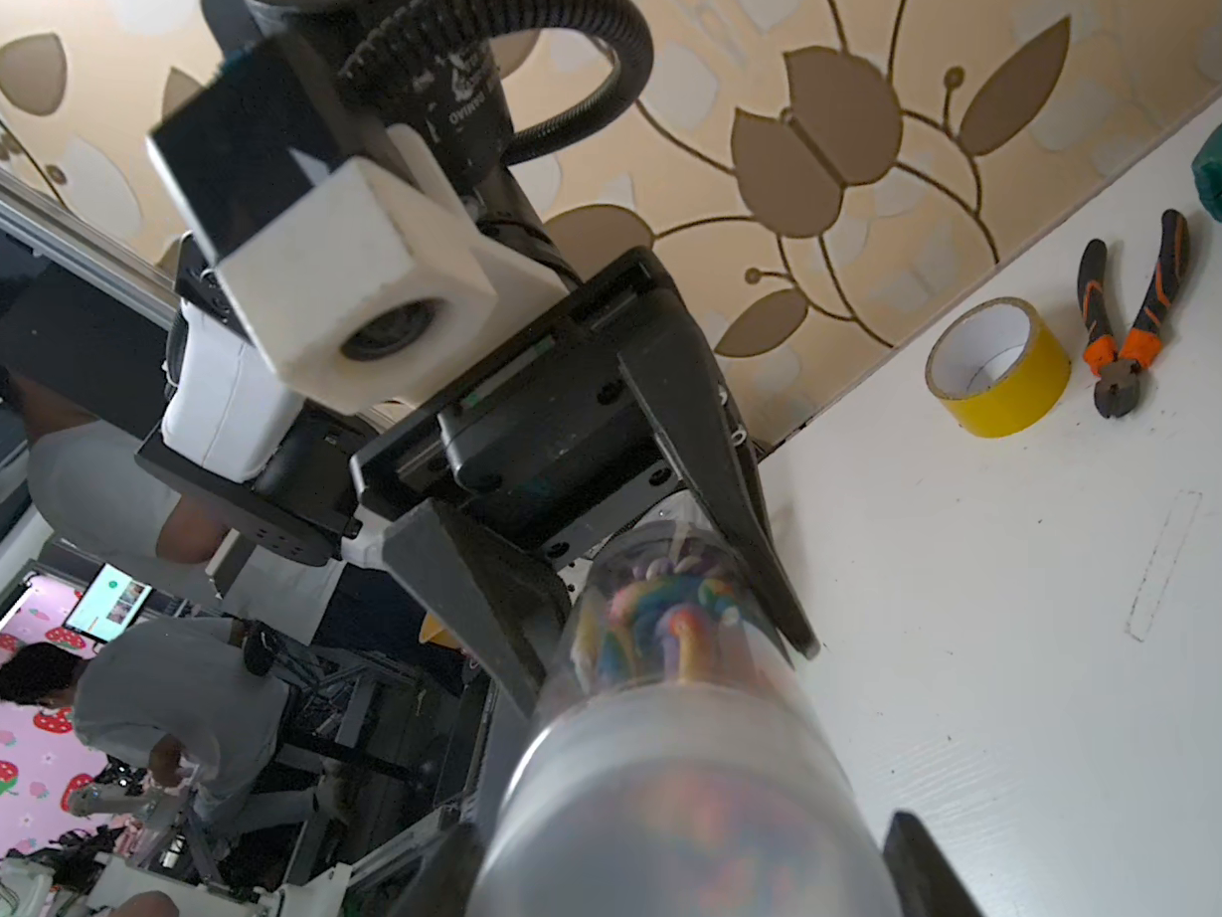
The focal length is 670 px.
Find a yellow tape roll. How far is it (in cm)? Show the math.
Location: (974, 357)
Endpoints: (956, 319), (1040, 417)
Apparent span = √((1040 - 956)² + (417 - 319)²) = 129 px
Real span ≈ 9.9 cm
Distance from the camera = focal length × real span / apparent span = 670 × 9.9 / 129 = 51.4 cm
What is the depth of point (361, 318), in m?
0.10
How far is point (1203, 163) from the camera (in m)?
0.42
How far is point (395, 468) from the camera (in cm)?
18.4
